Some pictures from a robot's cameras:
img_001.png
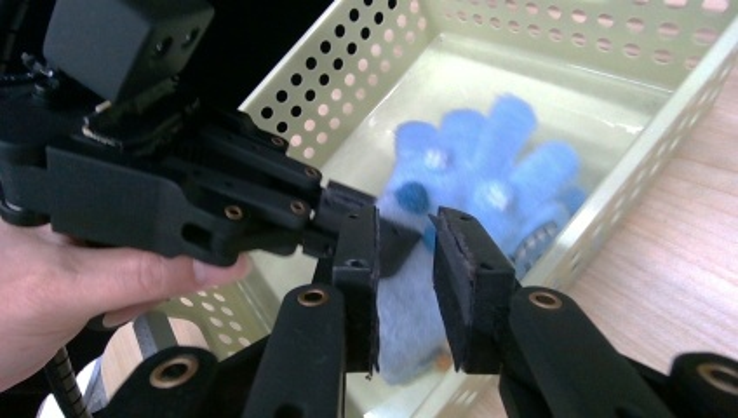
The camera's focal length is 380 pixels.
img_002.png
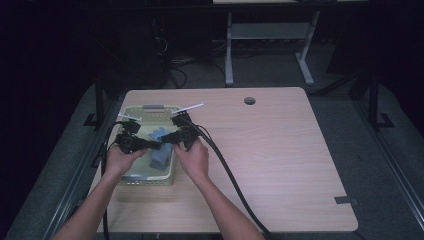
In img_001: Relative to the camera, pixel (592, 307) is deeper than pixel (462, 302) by 94 millimeters.
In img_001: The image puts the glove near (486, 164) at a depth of 158 millimeters.
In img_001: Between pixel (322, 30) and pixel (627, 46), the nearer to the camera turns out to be pixel (627, 46).
